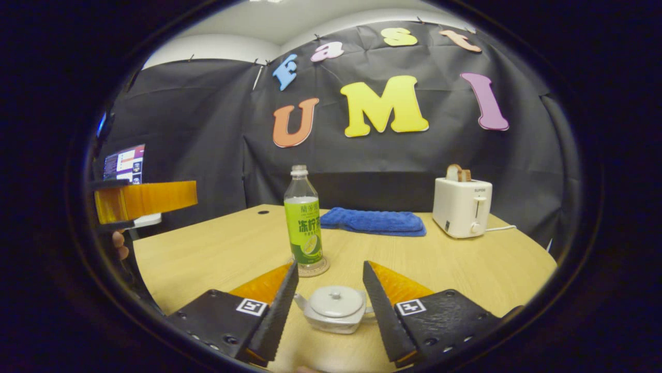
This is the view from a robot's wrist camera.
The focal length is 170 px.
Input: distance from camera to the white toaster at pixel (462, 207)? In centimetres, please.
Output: about 30.0 centimetres
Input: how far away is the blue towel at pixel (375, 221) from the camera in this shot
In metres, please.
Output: about 0.482 metres
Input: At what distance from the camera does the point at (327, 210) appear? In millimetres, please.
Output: about 727 millimetres
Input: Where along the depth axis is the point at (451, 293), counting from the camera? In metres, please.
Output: about 0.059 metres
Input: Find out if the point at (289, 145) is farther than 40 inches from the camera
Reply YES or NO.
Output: NO
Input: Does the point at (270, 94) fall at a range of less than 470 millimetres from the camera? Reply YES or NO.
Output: NO
